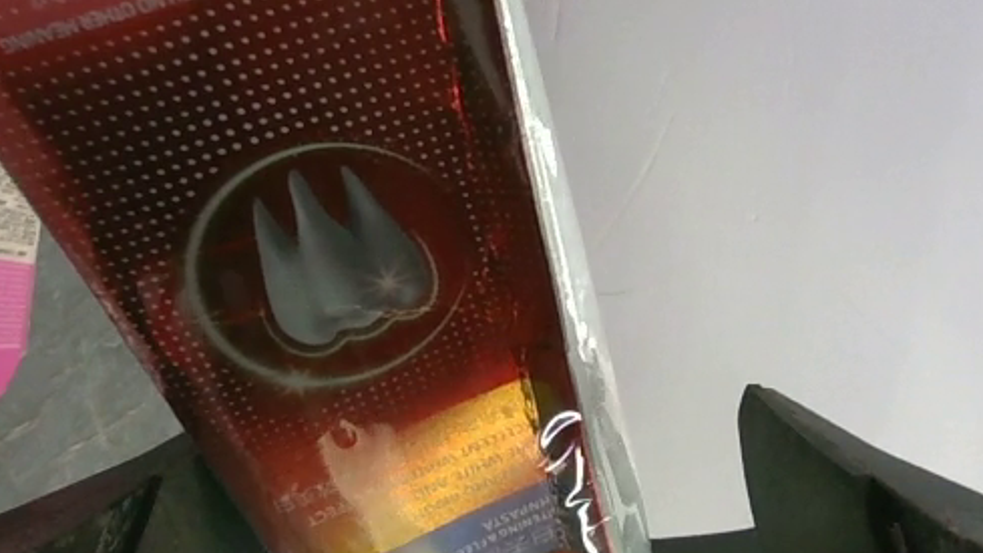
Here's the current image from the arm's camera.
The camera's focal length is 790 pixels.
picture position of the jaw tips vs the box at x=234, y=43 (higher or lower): lower
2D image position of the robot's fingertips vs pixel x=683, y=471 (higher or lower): higher
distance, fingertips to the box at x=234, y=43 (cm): 9.0
